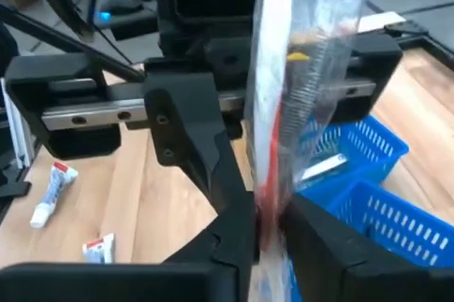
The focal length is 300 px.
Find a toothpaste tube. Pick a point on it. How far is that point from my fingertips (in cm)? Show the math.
Where the fingertips would meet: pixel (275, 202), depth ~ 10.9 cm
Toothpaste tube: pixel (65, 173), depth ~ 43.8 cm
Ahead = object depth - fingertip depth = 43.8 - 10.9 = 32.9 cm
Right of the fingertips ~ -27.5 cm
Down from the fingertips ~ 1.5 cm
Distance = sqrt(ahead**2 + right**2 + down**2) = sqrt(32.9**2 + (-27.5)**2 + 1.5**2) = 42.9 cm
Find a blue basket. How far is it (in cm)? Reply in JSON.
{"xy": [414, 234], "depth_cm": 28.1}
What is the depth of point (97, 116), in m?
0.14
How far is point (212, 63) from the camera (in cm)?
14.6
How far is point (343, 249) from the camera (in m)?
0.07
